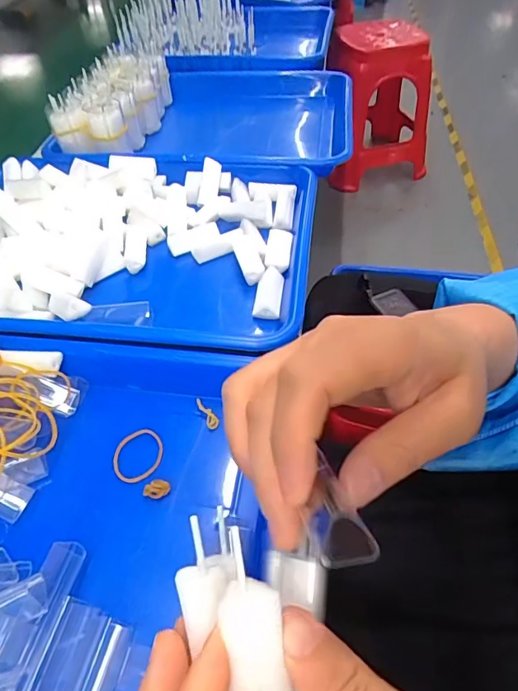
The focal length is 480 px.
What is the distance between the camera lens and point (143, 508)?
0.895 feet

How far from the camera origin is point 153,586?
9.64 inches

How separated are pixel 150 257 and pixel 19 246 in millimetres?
110

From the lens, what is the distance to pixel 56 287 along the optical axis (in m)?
0.388

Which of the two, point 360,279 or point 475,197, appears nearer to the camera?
point 360,279

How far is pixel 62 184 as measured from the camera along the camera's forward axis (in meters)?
0.471

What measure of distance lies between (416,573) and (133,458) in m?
0.192

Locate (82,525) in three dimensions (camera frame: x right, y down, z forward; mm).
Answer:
(-98, 101, 269)

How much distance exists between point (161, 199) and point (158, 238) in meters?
0.044

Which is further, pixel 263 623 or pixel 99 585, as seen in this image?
pixel 99 585

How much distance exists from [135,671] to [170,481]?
0.303ft

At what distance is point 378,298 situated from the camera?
705 mm

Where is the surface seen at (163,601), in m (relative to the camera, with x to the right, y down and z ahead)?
(-0.047, 0.127, 0.239)

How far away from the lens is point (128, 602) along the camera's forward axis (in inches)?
9.44

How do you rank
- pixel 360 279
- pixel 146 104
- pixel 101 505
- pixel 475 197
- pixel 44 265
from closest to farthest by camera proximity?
1. pixel 101 505
2. pixel 44 265
3. pixel 146 104
4. pixel 360 279
5. pixel 475 197

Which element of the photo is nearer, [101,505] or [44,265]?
[101,505]

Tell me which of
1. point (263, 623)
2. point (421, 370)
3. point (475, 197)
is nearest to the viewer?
point (263, 623)

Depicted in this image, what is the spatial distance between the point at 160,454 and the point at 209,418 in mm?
38

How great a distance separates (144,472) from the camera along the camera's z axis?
287 millimetres

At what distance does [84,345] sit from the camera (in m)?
0.327

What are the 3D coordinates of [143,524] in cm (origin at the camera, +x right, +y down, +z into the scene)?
(-6.4, 9.9, 26.8)

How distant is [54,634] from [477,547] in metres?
0.248

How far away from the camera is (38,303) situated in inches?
15.00
